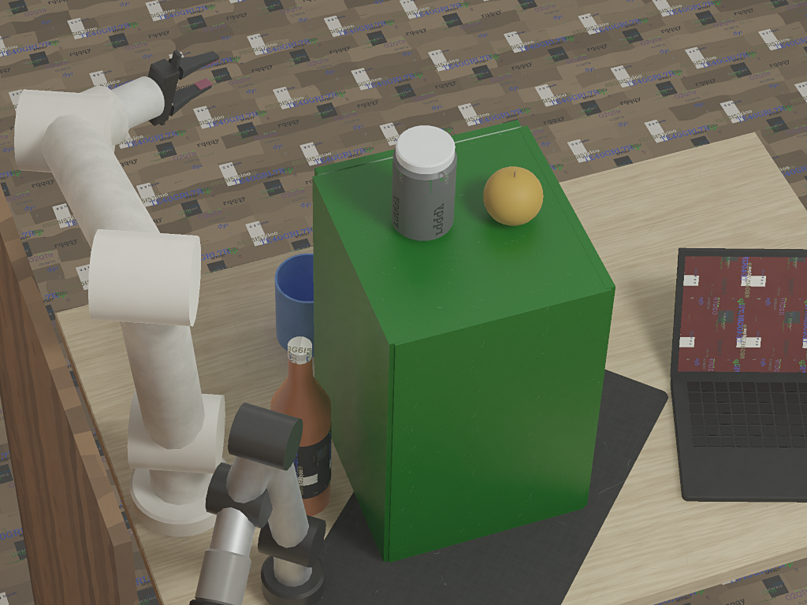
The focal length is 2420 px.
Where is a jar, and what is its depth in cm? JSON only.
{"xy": [423, 183], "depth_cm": 281.0}
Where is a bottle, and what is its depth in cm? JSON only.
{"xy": [316, 427], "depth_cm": 301.9}
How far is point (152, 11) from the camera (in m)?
5.187
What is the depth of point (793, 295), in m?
3.261
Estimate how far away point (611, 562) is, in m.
3.115
